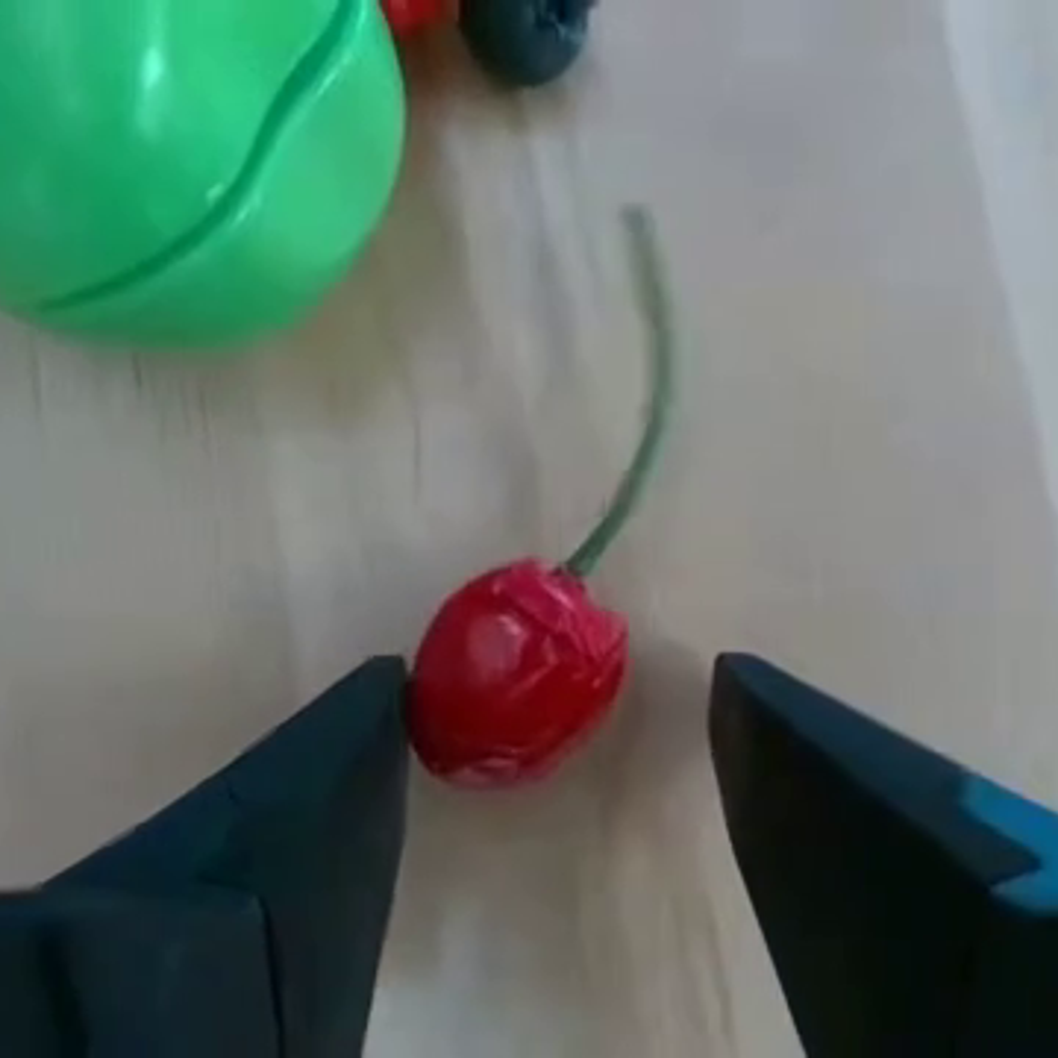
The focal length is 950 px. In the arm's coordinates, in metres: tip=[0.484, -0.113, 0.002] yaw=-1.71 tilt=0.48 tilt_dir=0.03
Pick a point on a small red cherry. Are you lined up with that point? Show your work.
Small red cherry: pixel (518, 674)
Going straight down, the gripper lands at: (569, 695)
Error right in the picture: about -0.005 m
Error up in the picture: about 0.003 m
Picture right, in the arm's axes = (cos(yaw), sin(yaw)) = (cos(-1.71), sin(-1.71)) = (-0.139, -0.990)
Picture up, in the arm's axes = (-sin(yaw), cos(yaw)) = (0.990, -0.139)
Move = error right * picture right + error up * picture up = -0.005 * (-0.139, -0.990) + 0.003 * (0.990, -0.139) = (0.004, 0.005) m
Goal = tip + move = (0.484, -0.113) + (0.004, 0.005) = (0.488, -0.108) m
Length of the move = sqrt(0.004^2 + 0.005^2) = 0.006 m
Lined up (within 0.02 m)? 0.006 < 0.02, so yes
